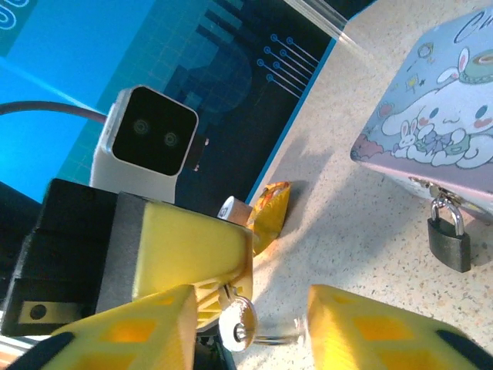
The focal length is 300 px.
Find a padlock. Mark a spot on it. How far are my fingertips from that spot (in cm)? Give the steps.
Where the fingertips would meet: at (252, 300), depth ~ 9.3 cm
Padlock: at (449, 239), depth ~ 19.8 cm
Ahead = object depth - fingertip depth = 19.8 - 9.3 = 10.5 cm
Right of the fingertips ~ 13.3 cm
Down from the fingertips ~ -0.1 cm
Straight-line distance = sqrt(ahead**2 + right**2 + down**2) = sqrt(10.5**2 + 13.3**2 + (-0.1)**2) = 16.9 cm
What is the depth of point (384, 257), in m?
0.275
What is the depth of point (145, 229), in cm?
9.5
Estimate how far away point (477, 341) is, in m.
0.181
